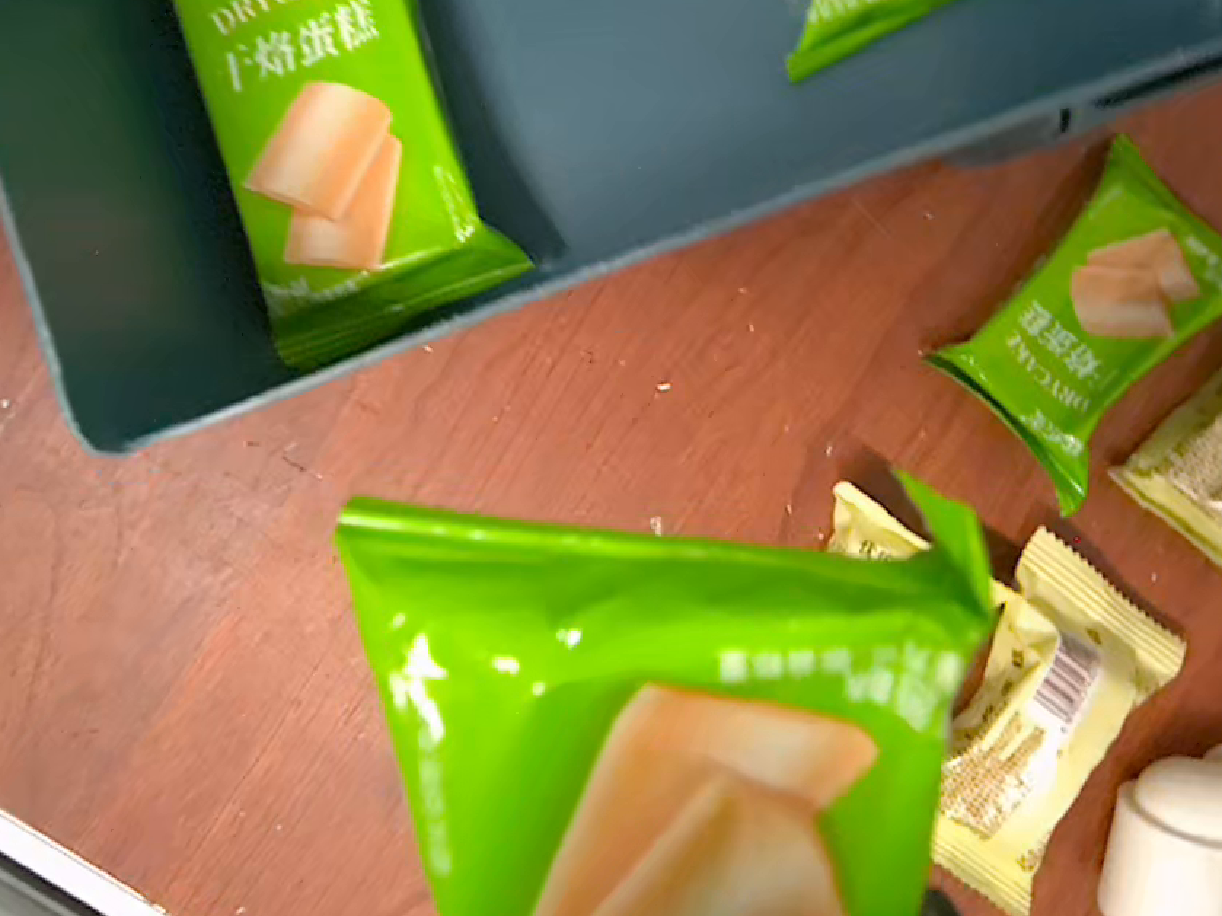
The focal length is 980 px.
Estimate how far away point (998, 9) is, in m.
0.230
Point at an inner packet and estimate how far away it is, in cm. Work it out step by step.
Pixel: (1138, 281)
Edge pixels: (1009, 425), (1190, 212)
Apparent size = sqrt((1190 - 1009)**2 + (425 - 212)**2) = 280 px
Physical size ~ 7.0 cm
Distance = focal length * physical size / apparent size = 980 * 7.0 / 280 = 24.5 cm
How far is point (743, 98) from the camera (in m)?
0.233
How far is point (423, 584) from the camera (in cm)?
6.8
